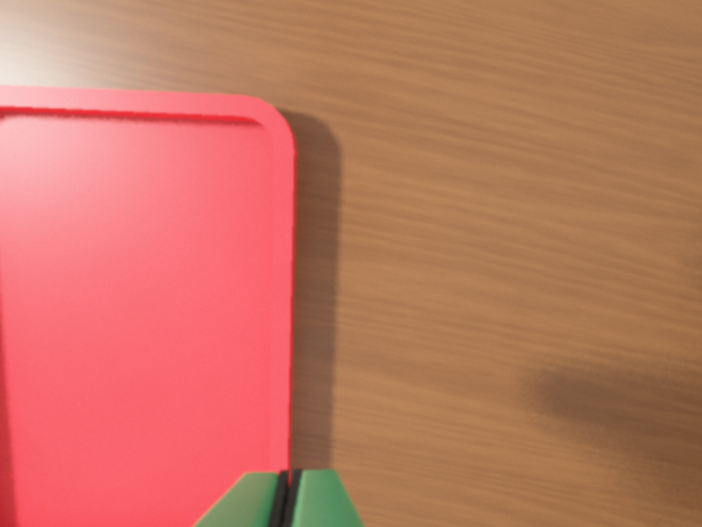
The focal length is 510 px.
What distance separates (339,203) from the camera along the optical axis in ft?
0.615

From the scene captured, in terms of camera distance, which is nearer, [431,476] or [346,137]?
[346,137]

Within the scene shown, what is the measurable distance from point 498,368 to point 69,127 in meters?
0.182

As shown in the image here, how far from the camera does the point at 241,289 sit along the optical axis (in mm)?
189

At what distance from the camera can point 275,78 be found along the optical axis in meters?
0.178

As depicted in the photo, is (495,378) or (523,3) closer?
(523,3)

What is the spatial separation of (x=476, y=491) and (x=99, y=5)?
0.231m

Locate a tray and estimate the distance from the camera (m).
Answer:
(127, 307), 0.188 m

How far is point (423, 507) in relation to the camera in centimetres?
21.2

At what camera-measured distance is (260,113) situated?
16.0 centimetres

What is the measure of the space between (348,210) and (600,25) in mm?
111

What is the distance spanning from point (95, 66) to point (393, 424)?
17.2 centimetres

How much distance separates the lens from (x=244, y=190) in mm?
182

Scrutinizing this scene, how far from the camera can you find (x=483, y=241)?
0.632 feet

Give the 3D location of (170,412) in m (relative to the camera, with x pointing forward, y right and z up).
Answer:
(0.196, -0.070, -0.057)

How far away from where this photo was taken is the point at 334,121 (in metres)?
0.182

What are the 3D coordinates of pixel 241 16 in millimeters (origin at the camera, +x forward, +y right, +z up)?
(174, -38, 85)
